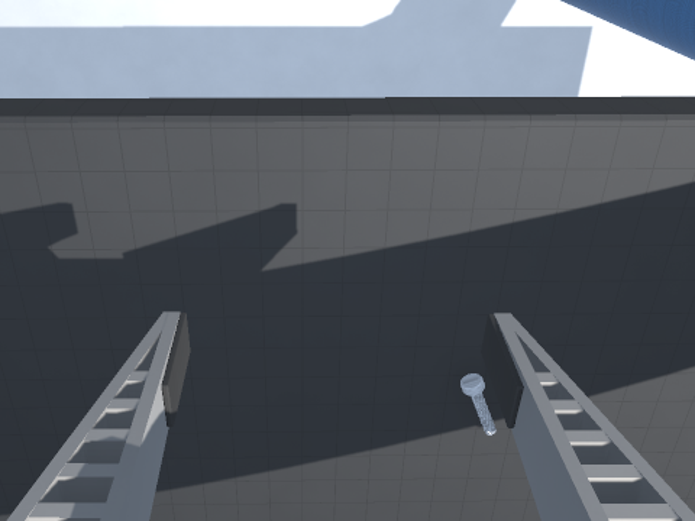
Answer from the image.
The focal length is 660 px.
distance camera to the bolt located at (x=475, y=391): 335 millimeters.
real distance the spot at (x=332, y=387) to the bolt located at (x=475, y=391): 72 millimeters.
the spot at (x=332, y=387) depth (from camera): 342 millimeters.
